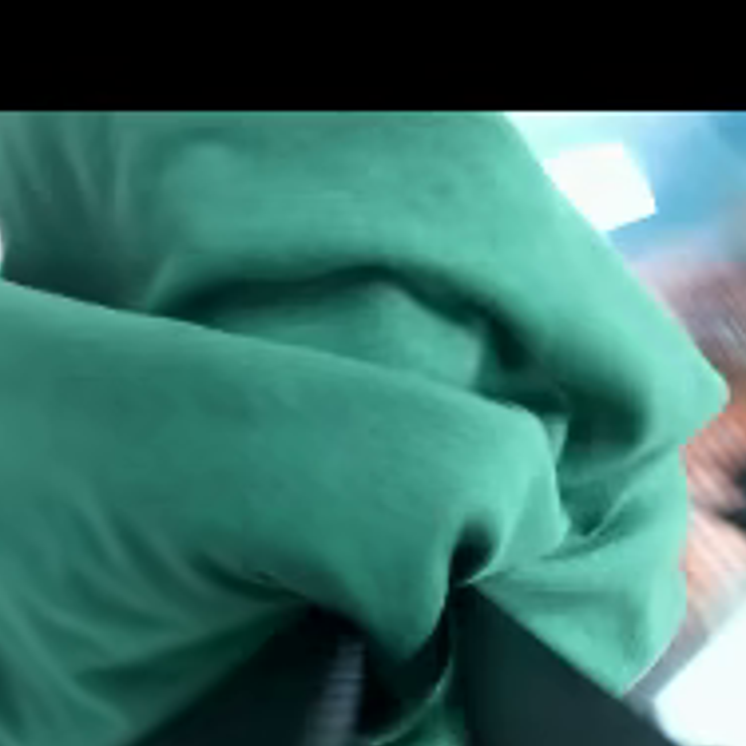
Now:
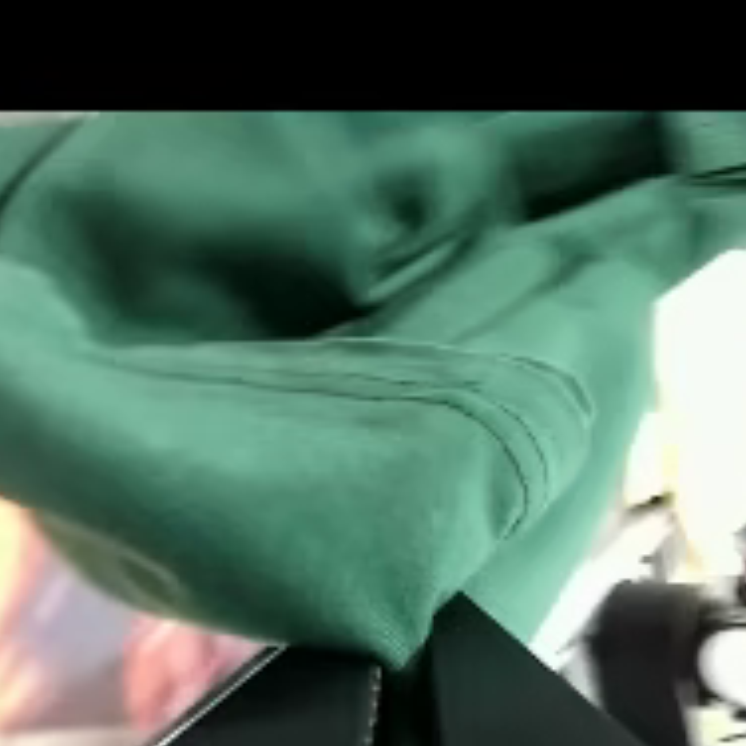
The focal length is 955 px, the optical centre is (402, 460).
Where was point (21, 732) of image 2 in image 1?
out of view
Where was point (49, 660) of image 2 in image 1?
out of view
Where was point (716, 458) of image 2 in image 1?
out of view
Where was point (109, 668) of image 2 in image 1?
out of view
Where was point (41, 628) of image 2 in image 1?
out of view
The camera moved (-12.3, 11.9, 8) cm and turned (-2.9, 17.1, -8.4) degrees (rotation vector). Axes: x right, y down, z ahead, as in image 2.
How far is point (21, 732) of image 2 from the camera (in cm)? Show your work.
In image 1: out of view, so can't triangulate
Depth by eye ≈ 34.4 cm
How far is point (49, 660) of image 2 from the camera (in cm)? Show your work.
In image 1: out of view, so can't triangulate
Depth by eye ≈ 35.4 cm
